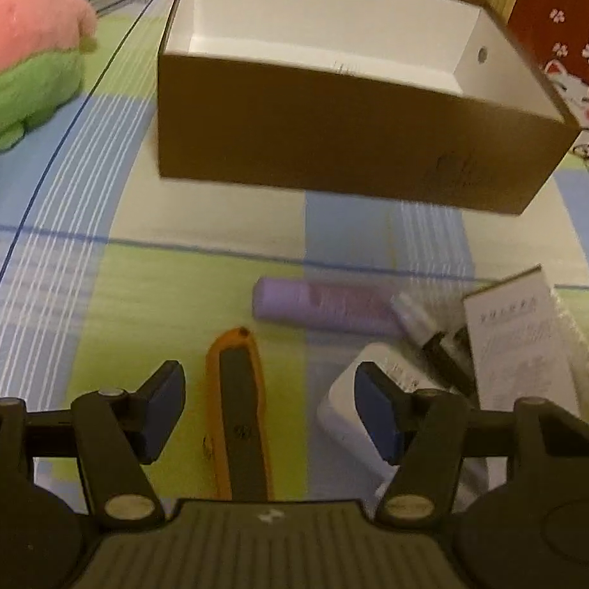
nearer the camera? the purple tube seen at [352, 308] or the orange utility knife seen at [235, 398] orange utility knife
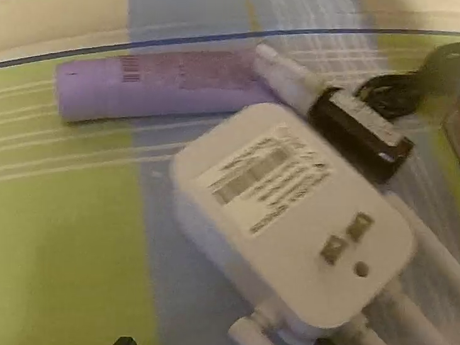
nearer the camera? the white plug-in adapter seen at [297, 229] or the purple tube seen at [150, 84] white plug-in adapter
